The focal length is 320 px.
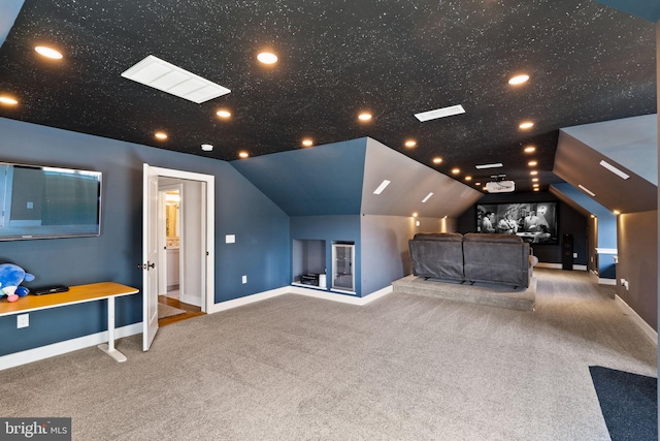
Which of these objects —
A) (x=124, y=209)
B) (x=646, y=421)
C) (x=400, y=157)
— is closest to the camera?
(x=646, y=421)

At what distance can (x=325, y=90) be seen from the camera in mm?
2514

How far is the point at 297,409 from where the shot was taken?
94.1 inches

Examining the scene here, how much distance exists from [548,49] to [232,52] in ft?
6.34

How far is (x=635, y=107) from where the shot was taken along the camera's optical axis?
9.39 ft

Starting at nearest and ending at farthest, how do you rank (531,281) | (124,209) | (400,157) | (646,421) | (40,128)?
(646,421)
(40,128)
(124,209)
(400,157)
(531,281)

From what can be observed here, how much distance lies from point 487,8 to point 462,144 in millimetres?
2871

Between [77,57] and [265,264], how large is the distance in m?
4.37

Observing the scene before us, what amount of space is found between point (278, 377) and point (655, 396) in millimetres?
3143

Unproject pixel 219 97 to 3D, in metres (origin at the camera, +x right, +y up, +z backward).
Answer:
(-0.93, 1.03, -2.66)

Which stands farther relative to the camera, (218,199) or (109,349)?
(218,199)

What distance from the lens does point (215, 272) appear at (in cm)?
504

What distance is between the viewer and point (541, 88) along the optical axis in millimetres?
2473

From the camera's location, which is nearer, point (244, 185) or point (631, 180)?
point (631, 180)

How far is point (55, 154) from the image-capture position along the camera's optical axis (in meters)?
3.48

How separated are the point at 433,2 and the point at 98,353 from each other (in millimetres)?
4370

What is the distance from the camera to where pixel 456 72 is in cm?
222

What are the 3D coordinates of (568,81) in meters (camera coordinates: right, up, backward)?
(1.78, 1.04, -2.35)

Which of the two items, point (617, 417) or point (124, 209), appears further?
point (124, 209)

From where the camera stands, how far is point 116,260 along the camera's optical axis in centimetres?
397

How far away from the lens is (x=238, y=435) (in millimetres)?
2104

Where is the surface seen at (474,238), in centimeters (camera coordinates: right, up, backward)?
(273, -33, -593)

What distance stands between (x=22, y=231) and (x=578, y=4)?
15.5 ft
